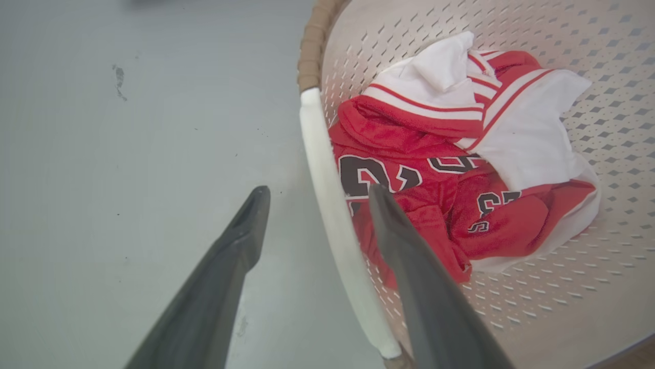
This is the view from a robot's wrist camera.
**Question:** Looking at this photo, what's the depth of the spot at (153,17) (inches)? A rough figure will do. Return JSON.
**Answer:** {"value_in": 11}

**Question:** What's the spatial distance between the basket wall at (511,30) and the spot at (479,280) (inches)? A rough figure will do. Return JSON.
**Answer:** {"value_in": 9}

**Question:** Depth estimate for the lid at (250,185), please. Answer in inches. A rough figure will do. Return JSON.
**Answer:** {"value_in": null}

